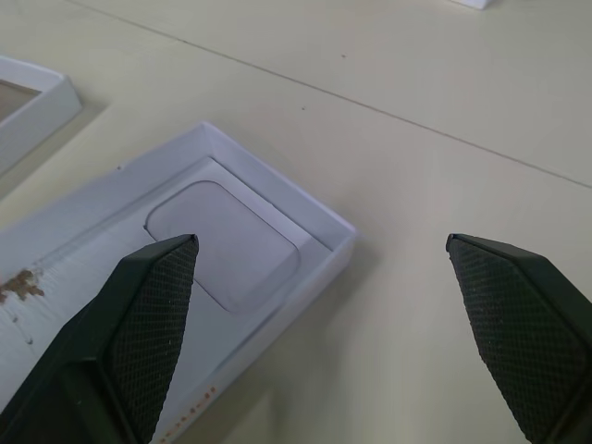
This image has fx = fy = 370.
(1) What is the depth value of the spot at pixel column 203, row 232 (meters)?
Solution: 0.183 m
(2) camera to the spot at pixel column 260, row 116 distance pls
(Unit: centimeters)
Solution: 24.0 cm
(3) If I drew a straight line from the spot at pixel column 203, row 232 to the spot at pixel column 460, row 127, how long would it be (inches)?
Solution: 7.1 in
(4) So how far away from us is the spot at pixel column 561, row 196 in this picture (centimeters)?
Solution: 20.4 cm
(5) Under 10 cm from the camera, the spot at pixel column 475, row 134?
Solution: Nope
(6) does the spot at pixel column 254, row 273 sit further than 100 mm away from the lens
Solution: Yep
